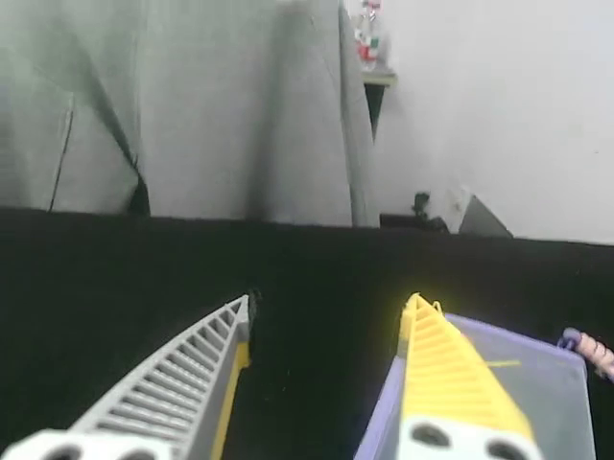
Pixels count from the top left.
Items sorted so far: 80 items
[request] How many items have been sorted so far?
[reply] 80 items have been sorted so far.
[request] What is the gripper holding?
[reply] Nothing, it's empty.
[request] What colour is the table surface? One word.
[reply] Black
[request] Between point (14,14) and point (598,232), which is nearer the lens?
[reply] Point (14,14)
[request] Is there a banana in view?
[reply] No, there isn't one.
